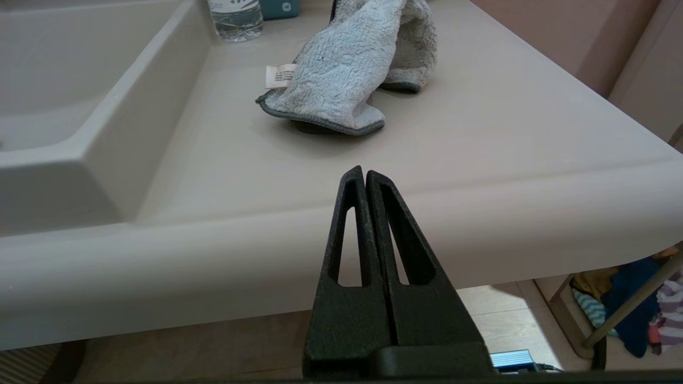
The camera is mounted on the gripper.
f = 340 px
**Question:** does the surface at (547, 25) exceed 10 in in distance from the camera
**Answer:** Yes.

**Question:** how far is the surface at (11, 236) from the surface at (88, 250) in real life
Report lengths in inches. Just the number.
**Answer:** 2.2

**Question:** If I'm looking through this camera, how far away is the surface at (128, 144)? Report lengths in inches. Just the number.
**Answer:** 9.2

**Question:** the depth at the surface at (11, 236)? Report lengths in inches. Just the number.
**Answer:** 8.5

